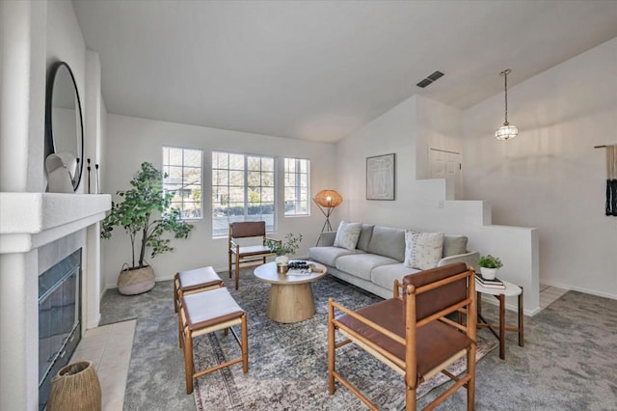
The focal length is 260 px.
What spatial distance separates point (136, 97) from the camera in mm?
3400

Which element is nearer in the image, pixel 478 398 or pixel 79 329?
pixel 478 398

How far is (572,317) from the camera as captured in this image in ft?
9.20

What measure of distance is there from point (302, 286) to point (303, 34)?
264cm

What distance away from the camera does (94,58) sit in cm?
262

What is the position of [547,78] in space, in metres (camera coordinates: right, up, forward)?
(3.51, 1.86, 3.81)

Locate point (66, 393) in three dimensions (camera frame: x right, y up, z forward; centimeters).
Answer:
(-131, -101, 140)

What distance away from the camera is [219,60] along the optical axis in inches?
114

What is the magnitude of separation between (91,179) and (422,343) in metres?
3.27

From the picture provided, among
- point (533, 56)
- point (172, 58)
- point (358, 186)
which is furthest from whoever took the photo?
point (358, 186)

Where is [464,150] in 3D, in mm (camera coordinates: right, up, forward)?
(2886, 1028, 4805)

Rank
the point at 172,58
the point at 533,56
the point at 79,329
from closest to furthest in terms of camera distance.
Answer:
the point at 79,329 → the point at 172,58 → the point at 533,56

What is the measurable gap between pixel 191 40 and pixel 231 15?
0.51 meters

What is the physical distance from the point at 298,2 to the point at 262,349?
3.07m

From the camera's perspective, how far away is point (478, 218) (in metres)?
3.41

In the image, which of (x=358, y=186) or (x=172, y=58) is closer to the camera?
(x=172, y=58)

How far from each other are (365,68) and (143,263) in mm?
4146

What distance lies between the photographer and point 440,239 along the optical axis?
309 centimetres

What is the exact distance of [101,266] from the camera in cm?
343

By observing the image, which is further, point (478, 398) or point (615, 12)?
point (615, 12)

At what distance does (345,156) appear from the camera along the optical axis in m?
5.54

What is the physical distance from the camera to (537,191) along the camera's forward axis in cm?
395

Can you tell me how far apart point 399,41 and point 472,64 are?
4.10 feet
